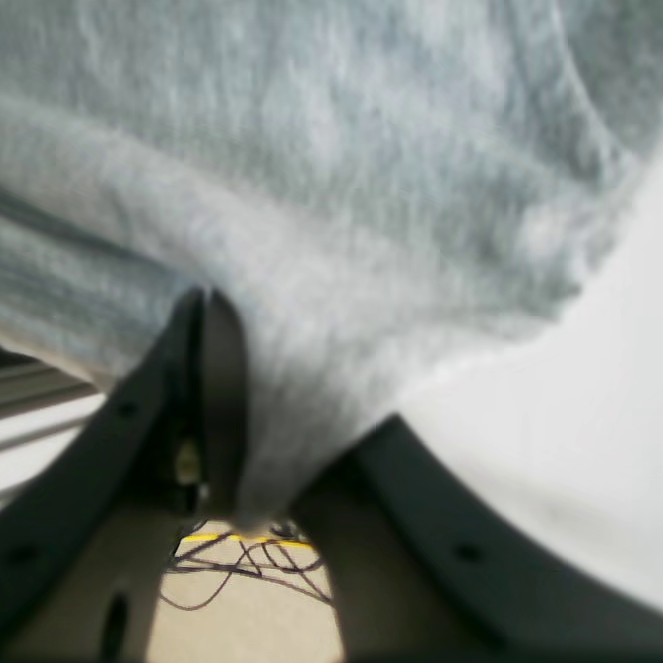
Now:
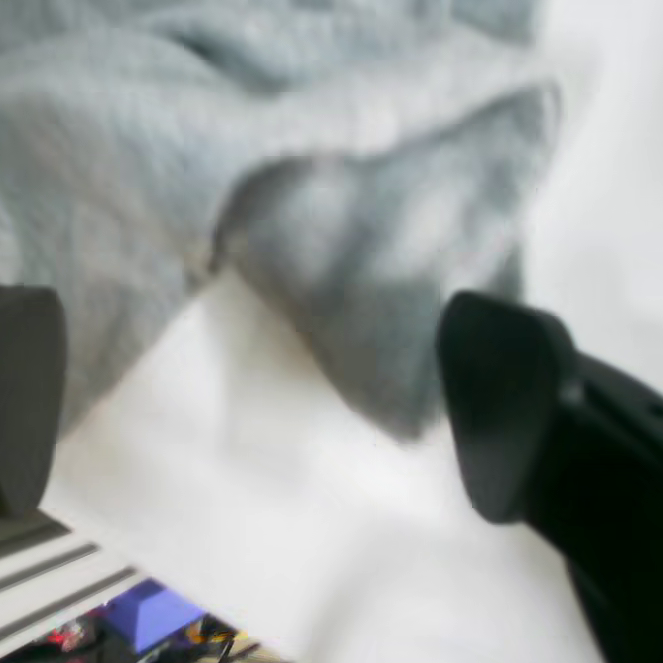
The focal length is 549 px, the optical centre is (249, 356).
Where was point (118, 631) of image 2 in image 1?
hidden
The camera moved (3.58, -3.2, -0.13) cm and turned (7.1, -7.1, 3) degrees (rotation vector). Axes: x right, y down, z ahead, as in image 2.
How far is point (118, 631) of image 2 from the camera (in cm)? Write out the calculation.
Same point in image 1: hidden, so can't triangulate
Depth by eye ≈ 35.1 cm
